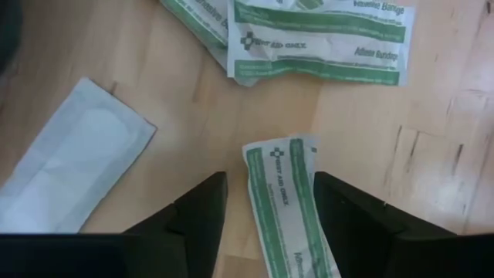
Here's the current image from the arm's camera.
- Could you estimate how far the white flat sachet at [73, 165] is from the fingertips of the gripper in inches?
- 3.1 inches
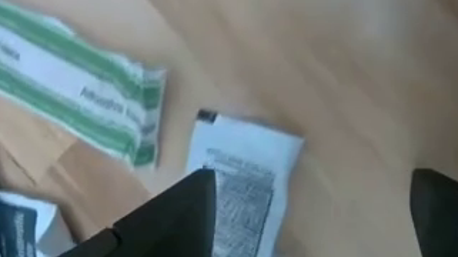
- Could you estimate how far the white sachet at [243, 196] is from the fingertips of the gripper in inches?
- 0.8 inches
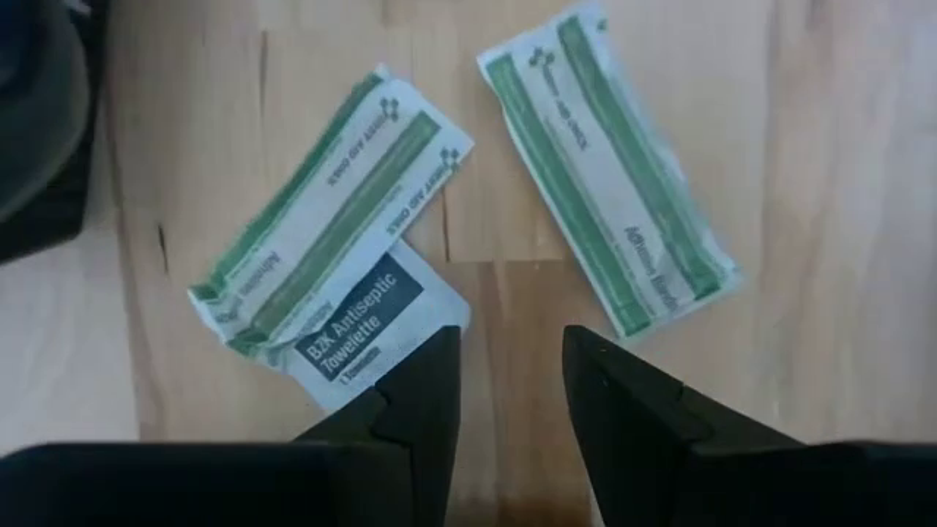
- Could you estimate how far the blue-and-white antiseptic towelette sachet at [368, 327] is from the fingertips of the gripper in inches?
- 1.7 inches
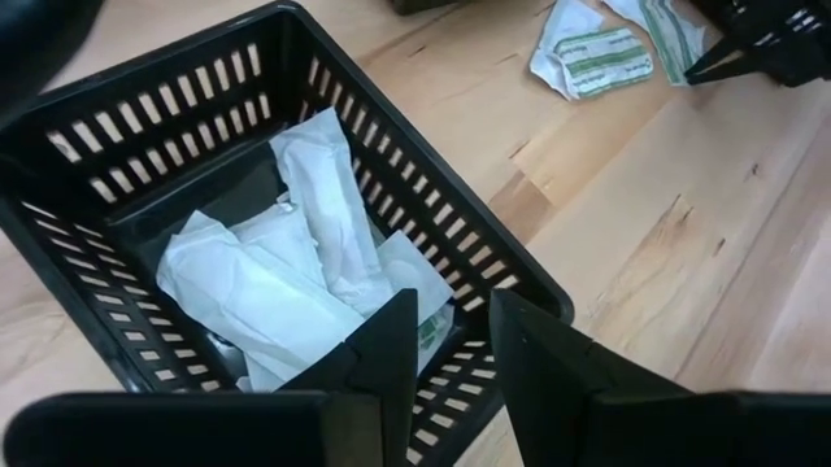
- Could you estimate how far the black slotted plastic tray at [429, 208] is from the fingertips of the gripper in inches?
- 2.4 inches
